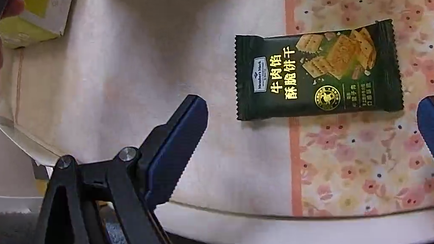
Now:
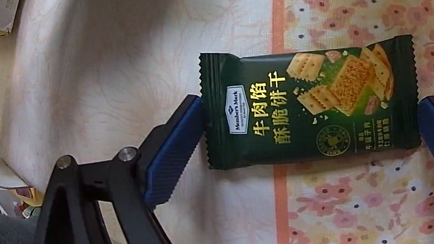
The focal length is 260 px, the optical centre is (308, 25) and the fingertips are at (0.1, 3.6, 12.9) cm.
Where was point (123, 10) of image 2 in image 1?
[170, 7]
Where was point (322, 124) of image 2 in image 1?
[319, 85]
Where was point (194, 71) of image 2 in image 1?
[231, 47]
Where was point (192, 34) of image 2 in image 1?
[227, 18]
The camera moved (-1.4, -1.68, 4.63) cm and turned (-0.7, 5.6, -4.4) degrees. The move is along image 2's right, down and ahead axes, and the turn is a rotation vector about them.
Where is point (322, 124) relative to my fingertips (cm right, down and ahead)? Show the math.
In image 1: (319, 85)
Lens distortion: too large to triangulate
Estimated depth ≈ 10.6 cm
Right of the camera ≈ 0.6 cm
Down from the camera ≈ 4.2 cm
Offset = (right, down, depth) - fingertips = (0.6, 4.2, 10.6) - (0.1, 3.6, 12.9) = (0.5, 0.6, -2.3) cm
Between the fingers? yes
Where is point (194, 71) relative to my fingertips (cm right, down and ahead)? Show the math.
In image 1: (231, 47)
Lens distortion: too large to triangulate
Estimated depth ≈ 11.3 cm
Right of the camera ≈ -5.4 cm
Down from the camera ≈ 2.2 cm
Offset = (right, down, depth) - fingertips = (-5.4, 2.2, 11.3) - (0.1, 3.6, 12.9) = (-5.5, -1.4, -1.6) cm
Between the fingers? no
